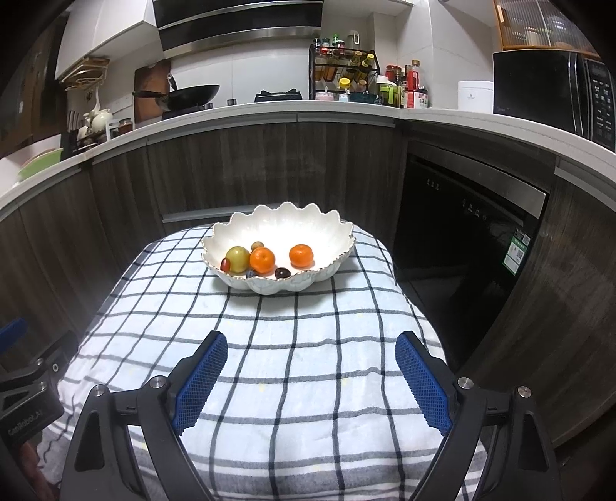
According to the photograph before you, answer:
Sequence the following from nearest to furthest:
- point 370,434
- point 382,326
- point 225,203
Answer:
point 370,434 < point 382,326 < point 225,203

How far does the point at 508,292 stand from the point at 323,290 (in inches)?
15.23

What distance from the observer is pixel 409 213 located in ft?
2.646

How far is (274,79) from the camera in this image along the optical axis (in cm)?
100.4

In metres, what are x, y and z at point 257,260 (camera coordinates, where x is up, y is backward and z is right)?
(0.008, -0.406, -0.094)

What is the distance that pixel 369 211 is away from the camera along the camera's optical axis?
3.029ft

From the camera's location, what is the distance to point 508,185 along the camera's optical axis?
0.326 m

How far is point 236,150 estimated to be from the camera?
742mm

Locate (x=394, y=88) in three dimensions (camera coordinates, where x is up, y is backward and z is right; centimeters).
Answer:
(78.2, -78.3, 36.8)

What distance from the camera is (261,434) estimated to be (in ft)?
0.639

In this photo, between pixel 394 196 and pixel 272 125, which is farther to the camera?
pixel 394 196

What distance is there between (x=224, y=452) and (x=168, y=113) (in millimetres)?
1219

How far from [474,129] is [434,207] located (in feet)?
0.936

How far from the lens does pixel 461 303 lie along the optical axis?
1.766 ft

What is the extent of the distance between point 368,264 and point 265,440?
1.150 feet

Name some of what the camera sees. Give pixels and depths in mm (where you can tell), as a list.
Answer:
- yellow-green round fruit (238, 258): 406 mm
- dishwasher (462, 231): 513 mm
- microwave (554, 92)
- kitchen counter (347, 109): 669 mm
- spice rack (343, 73): 902 mm
- checked cloth (293, 339): 310 mm

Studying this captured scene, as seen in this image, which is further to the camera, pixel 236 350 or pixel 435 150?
pixel 435 150

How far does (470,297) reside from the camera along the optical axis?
1.646 ft
